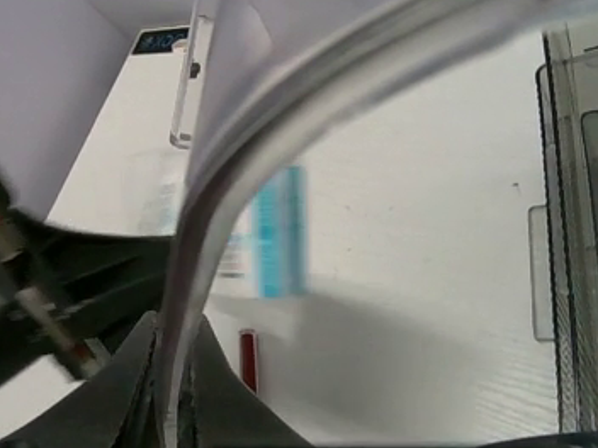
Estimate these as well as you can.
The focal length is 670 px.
Give the 3D distance separating the packet at (276, 233) and pixel (462, 423). No need to be exact. Use a full sentence.
The distance from the packet at (276, 233) to pixel (462, 423) is 186 millimetres.
Compute the norm of the vector from pixel (520, 60) to pixel (320, 274). No need to be exact. Tell me briefly.
Straight-line distance, pixel (520, 60) to pixel (320, 274): 219 millimetres.
I want to know how far pixel (33, 435) is from pixel (418, 296). No need to be exact. Use a full sentence.
Going straight from pixel (33, 435) to pixel (418, 296) covers 417 millimetres.
